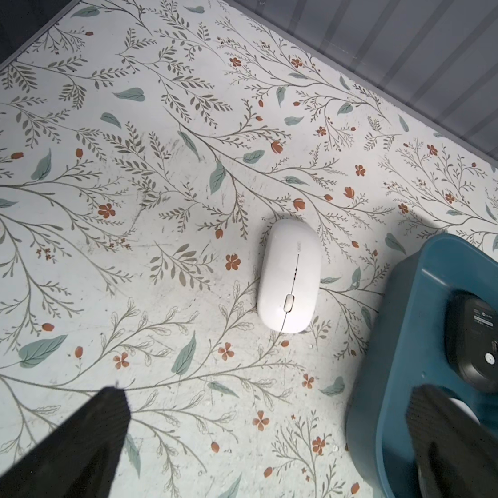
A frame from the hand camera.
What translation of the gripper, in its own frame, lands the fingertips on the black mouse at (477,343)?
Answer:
right: 22.5 cm, down: 15.4 cm, forward: 16.9 cm
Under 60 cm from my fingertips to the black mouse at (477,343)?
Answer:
yes
